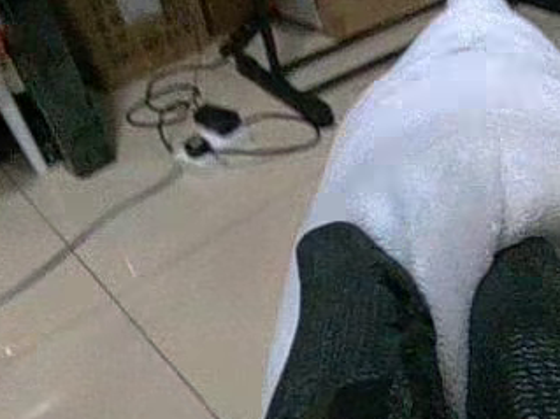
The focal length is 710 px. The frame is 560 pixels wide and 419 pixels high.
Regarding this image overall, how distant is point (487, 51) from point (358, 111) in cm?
2.6

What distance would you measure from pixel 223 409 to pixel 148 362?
0.479 feet

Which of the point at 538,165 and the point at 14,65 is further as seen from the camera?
the point at 14,65

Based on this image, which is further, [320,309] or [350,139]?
[350,139]

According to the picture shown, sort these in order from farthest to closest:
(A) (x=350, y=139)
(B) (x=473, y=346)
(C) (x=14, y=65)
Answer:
1. (C) (x=14, y=65)
2. (A) (x=350, y=139)
3. (B) (x=473, y=346)

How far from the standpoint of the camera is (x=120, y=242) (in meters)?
1.226

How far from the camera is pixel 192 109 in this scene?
151.3 centimetres

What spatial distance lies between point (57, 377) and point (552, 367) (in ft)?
3.426

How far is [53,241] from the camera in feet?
4.180

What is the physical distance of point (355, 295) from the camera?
7.1cm

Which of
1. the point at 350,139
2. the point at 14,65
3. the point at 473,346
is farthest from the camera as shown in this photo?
the point at 14,65

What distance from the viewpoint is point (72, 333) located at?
1.088 m

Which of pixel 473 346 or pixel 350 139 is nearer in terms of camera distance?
pixel 473 346

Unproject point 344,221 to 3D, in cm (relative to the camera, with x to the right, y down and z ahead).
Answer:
(0.8, 0.2, 8.9)

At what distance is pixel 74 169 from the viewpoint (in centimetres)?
139.6

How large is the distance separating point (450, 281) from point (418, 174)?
0.048 feet

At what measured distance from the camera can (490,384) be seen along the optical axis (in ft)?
0.206

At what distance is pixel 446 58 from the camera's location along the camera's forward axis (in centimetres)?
12.5

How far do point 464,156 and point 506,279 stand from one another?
1.7cm

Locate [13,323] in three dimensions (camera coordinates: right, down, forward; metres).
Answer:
(-0.393, 0.169, 1.136)

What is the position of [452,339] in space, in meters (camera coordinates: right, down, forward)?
(0.018, 0.014, 0.073)

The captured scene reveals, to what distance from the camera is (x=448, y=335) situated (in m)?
0.074

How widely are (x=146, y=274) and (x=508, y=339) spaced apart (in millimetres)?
1109
